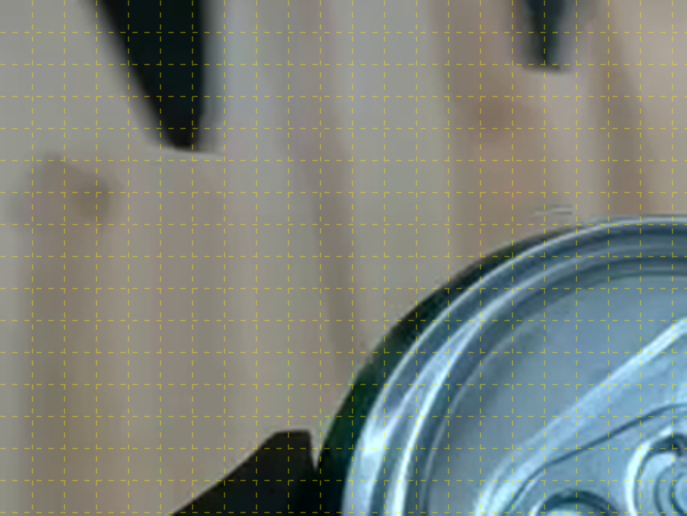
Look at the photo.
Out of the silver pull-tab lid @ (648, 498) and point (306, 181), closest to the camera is the silver pull-tab lid @ (648, 498).
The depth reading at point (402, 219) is 42.6 centimetres.
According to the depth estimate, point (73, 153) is 44.8 centimetres from the camera.
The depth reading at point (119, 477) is 39.1 centimetres.
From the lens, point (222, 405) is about 39.9 centimetres away.
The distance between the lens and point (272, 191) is 43.6 centimetres.
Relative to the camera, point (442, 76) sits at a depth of 45.4 centimetres.
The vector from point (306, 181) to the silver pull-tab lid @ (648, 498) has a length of 35.9 centimetres.
